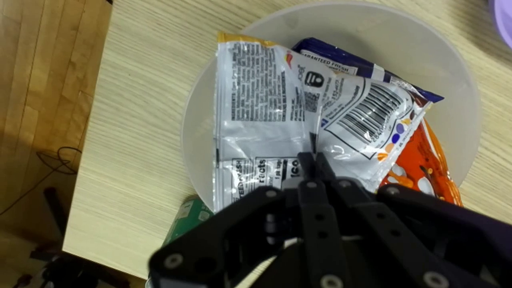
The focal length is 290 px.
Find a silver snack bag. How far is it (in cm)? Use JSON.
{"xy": [260, 138], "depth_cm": 16.1}
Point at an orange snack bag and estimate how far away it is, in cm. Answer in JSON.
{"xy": [425, 164], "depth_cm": 19.8}
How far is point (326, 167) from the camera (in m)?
0.143
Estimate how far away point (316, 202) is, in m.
0.108
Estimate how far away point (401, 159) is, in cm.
19.9
